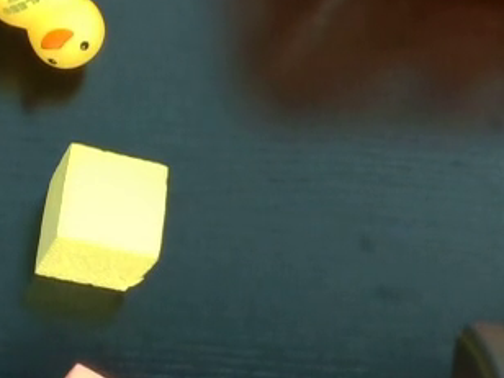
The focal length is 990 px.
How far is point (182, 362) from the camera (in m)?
0.357
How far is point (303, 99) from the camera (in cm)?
43.4
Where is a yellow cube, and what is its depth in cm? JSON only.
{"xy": [105, 205], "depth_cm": 33.5}
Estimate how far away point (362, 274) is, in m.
0.400
